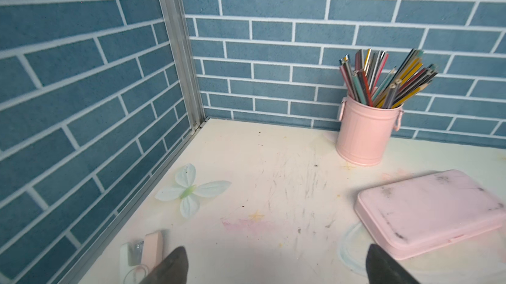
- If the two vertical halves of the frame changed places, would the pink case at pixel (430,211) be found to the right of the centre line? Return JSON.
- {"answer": "no"}
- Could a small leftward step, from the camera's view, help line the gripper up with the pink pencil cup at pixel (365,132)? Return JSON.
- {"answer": "no"}
